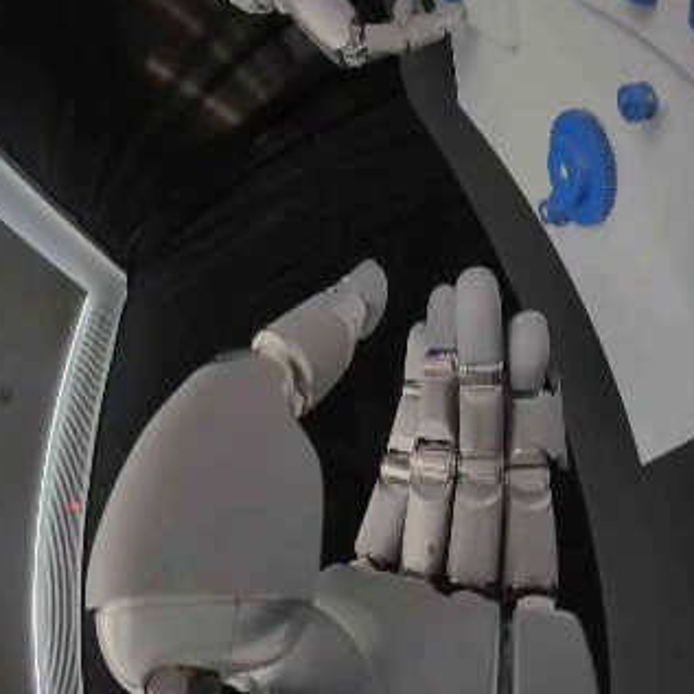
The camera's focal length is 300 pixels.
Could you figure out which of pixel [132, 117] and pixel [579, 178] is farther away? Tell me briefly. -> Pixel [132, 117].
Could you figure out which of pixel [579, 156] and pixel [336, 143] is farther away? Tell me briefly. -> Pixel [336, 143].
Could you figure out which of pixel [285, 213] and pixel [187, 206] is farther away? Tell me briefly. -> Pixel [187, 206].
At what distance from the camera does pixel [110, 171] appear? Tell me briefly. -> It's roughly 1.120 m from the lens.
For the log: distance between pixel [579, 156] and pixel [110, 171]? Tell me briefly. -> I'd say 1.728 m.
